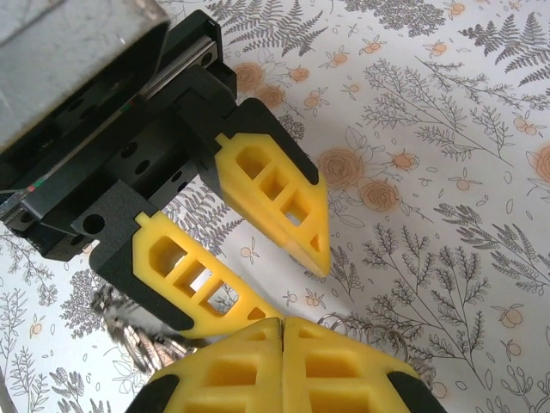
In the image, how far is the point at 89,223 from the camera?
0.353 feet

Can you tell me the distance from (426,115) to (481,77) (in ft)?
0.217

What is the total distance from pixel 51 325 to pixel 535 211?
38.5cm

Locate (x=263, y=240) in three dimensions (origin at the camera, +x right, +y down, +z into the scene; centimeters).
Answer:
(-1.1, 2.7, 27.0)

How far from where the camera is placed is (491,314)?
221 mm

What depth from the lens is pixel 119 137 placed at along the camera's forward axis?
0.108 meters

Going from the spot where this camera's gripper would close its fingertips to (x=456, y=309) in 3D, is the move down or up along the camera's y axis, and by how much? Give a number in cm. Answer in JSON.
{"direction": "down", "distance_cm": 3.4}

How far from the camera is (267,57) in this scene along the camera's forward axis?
0.356 meters

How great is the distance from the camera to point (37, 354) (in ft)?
0.855

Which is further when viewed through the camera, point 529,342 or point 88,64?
point 529,342

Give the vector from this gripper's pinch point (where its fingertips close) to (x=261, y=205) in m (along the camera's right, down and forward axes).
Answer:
(-0.007, -0.036, 0.028)

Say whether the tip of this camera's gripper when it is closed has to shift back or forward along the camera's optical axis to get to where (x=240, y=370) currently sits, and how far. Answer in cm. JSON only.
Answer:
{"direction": "back", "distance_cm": 2.1}

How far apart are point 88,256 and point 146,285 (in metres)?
0.222

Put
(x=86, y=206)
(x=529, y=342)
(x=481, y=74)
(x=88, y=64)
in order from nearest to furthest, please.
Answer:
1. (x=88, y=64)
2. (x=86, y=206)
3. (x=529, y=342)
4. (x=481, y=74)

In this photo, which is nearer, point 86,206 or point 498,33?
point 86,206

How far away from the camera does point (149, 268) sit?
10.7cm

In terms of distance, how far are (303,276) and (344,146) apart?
0.119 m

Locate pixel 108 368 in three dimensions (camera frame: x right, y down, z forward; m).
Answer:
(-0.126, 0.121, 0.247)

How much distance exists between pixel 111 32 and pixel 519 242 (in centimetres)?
27.5

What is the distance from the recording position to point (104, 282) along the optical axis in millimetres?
277

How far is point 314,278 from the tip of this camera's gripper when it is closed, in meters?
0.161

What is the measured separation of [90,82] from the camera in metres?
0.066

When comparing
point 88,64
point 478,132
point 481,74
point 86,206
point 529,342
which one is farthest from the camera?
point 481,74

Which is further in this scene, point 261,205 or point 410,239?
point 410,239

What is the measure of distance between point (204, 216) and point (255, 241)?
5.1cm

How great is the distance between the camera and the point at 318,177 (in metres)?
0.129

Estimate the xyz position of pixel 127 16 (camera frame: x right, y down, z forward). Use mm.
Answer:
(-28, -35, 61)
